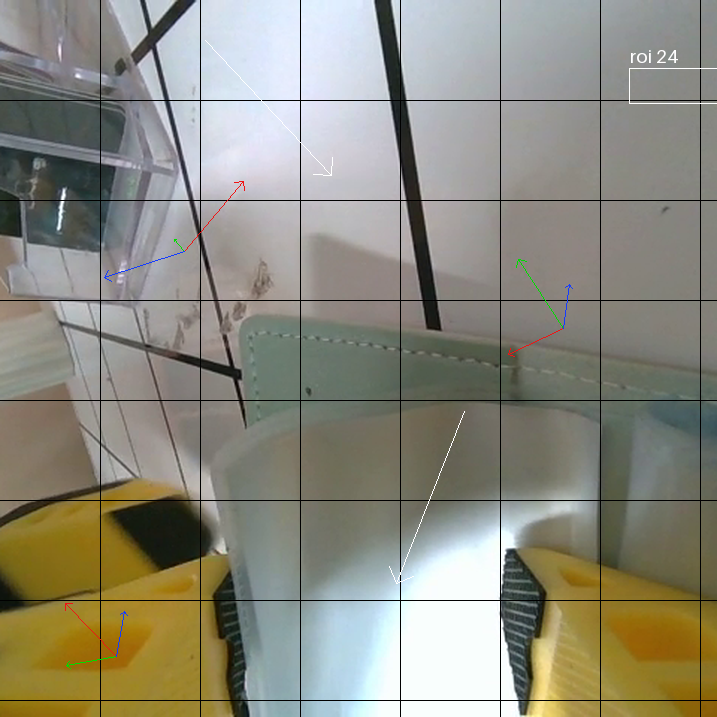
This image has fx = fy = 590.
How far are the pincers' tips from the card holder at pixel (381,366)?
4.0cm.
